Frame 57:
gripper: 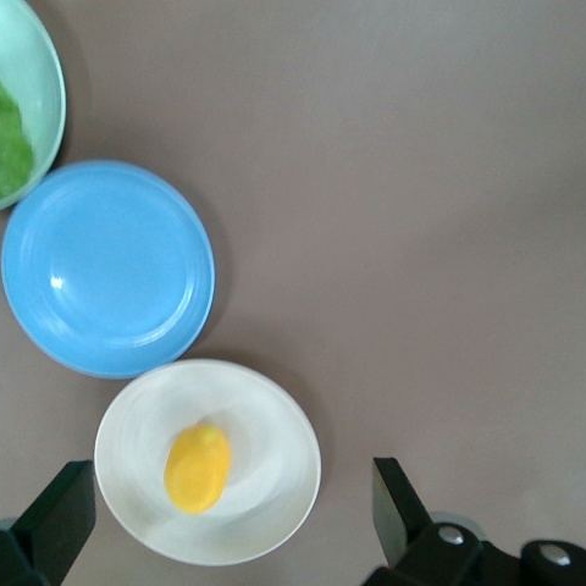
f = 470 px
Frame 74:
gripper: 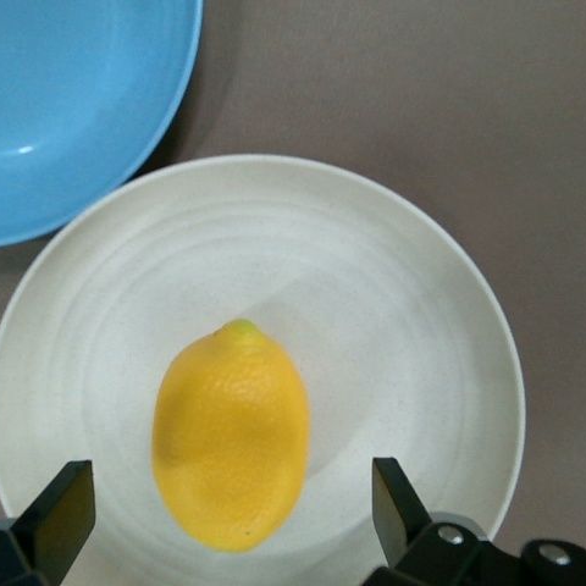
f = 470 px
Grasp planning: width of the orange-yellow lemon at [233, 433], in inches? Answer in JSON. {"answer_in": 2.3}
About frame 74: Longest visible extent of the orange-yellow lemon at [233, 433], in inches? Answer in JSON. {"answer_in": 3.4}
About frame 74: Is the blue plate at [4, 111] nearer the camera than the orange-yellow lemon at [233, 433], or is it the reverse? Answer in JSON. {"answer": "orange-yellow lemon"}
